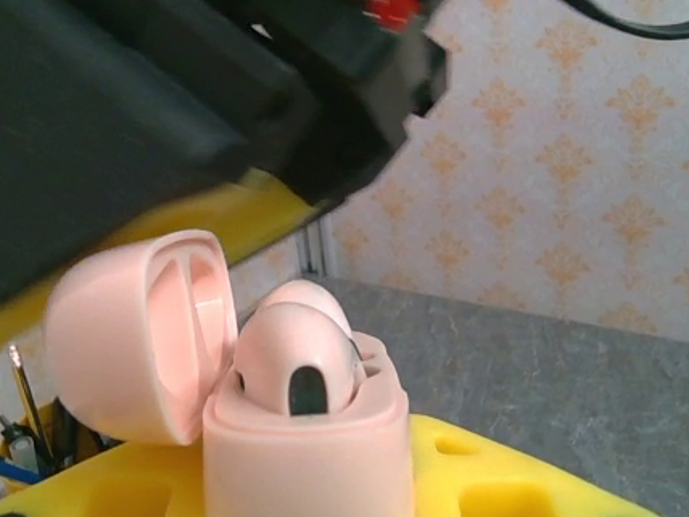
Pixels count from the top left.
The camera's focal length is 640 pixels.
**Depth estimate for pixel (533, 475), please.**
0.071 metres, roughly.

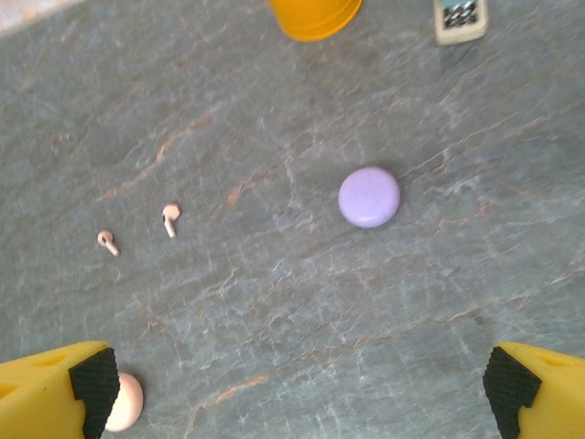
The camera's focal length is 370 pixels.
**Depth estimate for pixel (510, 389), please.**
0.082 metres, roughly.

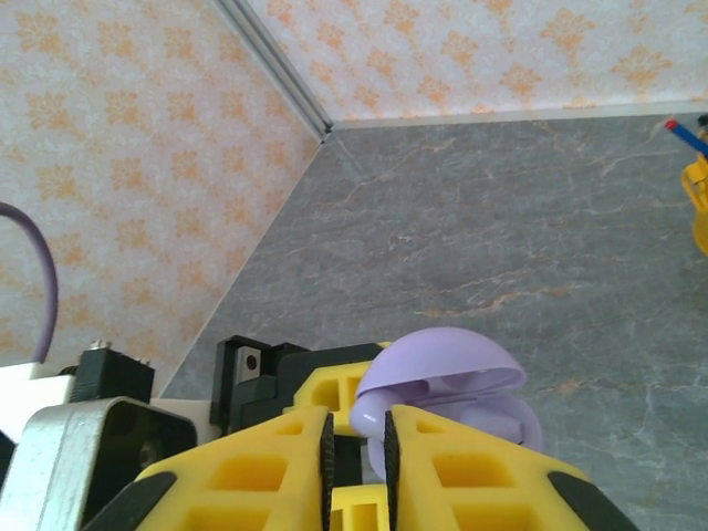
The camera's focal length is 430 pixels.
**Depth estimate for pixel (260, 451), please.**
0.070 metres, roughly.

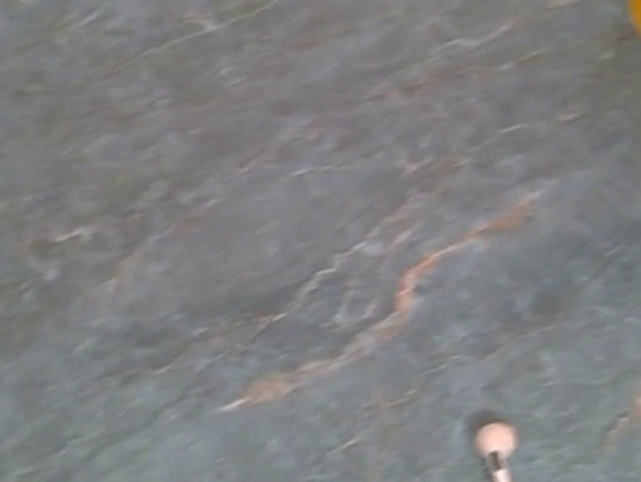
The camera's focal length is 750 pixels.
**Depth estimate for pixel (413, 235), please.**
0.361 metres, roughly.

